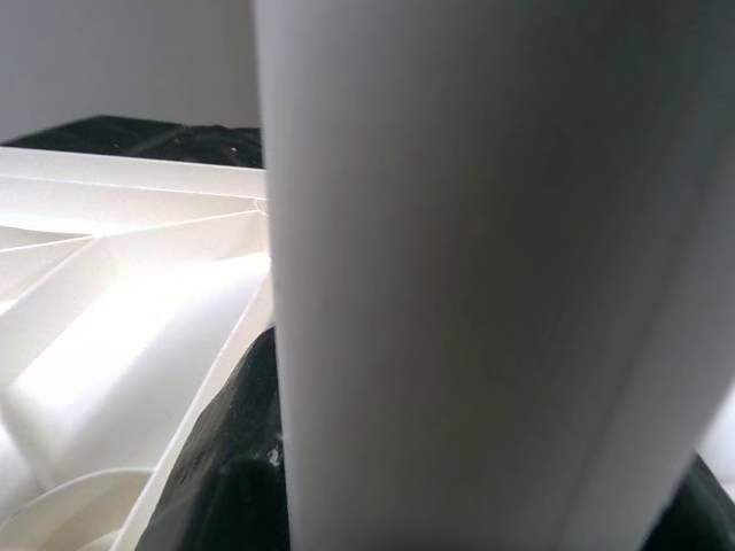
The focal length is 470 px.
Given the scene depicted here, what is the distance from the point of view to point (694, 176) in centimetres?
5.2

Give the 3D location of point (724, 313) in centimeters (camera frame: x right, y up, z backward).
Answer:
(4.7, -0.6, -6.1)

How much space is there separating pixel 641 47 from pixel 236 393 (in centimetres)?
6.7

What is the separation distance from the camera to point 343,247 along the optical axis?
0.199 feet

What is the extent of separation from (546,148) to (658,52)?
1.4 centimetres

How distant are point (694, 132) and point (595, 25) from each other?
0.054ft

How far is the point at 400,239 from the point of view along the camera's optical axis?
0.185 feet

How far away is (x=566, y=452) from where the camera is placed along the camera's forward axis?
6.4 cm

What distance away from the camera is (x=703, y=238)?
55 millimetres

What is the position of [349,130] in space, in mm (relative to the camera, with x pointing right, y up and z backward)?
(-2, 16, -55)

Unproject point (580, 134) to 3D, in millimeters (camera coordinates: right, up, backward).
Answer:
(23, 14, -49)

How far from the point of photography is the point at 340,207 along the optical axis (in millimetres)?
59

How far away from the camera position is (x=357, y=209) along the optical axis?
0.06 m

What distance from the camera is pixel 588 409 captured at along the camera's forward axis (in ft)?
0.20

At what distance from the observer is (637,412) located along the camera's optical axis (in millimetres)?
64

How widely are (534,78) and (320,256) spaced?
0.109 ft
